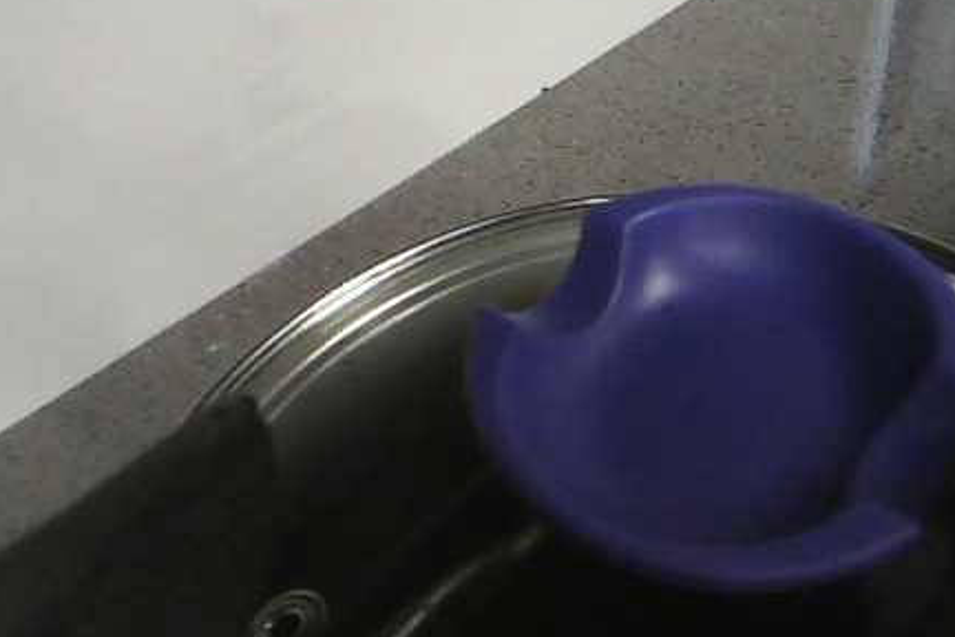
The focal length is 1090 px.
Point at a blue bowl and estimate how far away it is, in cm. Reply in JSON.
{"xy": [741, 397], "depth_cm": 13.2}
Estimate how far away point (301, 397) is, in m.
0.19
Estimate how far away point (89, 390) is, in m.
0.37
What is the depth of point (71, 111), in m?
0.33
